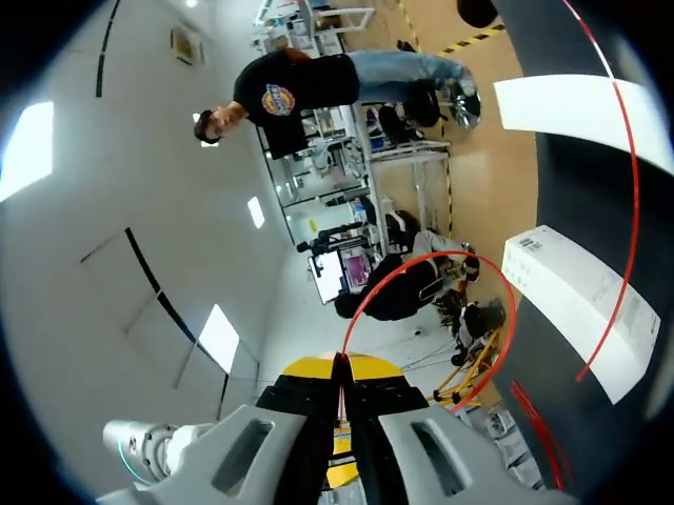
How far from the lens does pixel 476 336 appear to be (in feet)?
4.641

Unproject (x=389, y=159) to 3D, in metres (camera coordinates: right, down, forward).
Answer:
(0.356, -0.749, 1.559)

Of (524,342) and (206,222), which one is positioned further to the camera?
(206,222)

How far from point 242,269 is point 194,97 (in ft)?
9.714

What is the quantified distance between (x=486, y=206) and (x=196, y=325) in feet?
8.992

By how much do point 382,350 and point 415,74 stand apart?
8.987ft

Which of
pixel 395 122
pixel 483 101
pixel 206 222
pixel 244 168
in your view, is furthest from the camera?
pixel 244 168

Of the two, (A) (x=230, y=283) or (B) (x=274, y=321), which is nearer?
(A) (x=230, y=283)

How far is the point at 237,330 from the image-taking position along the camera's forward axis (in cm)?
255.7

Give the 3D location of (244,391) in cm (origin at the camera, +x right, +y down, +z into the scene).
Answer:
(-117.5, 162.2, 213.0)

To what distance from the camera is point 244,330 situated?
9.003ft

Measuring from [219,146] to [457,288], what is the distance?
13.282 ft

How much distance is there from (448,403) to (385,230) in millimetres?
1529

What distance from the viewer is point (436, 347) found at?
7.619ft

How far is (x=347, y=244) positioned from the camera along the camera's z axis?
314.0 centimetres

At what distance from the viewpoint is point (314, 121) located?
8.110 ft

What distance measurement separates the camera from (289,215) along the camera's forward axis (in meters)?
5.682

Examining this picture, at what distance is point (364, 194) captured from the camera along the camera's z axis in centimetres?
173.3

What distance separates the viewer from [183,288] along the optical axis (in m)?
1.754

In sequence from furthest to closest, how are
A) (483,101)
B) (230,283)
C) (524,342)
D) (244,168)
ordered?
(244,168), (230,283), (483,101), (524,342)

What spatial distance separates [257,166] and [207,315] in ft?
13.887

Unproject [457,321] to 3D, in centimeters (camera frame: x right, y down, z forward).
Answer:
(128.1, 71.4, 216.7)

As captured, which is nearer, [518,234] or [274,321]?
[518,234]
